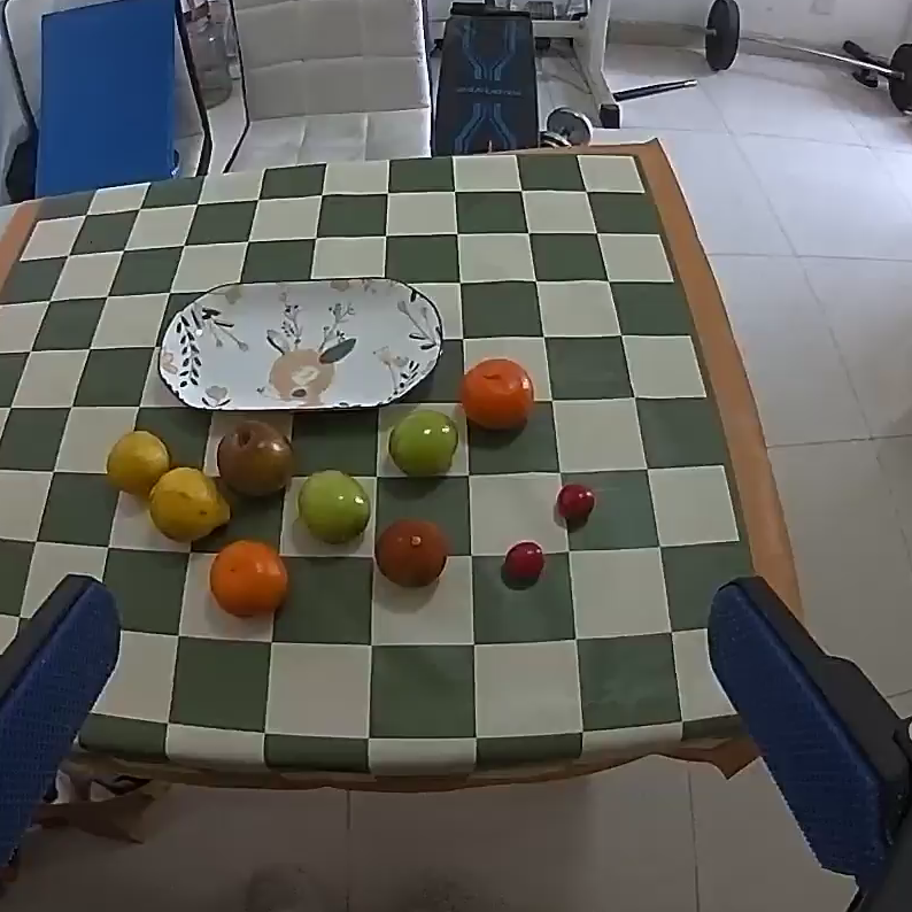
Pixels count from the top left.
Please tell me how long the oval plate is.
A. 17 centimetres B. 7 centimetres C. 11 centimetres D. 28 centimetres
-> D
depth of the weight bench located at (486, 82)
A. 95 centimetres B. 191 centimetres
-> B
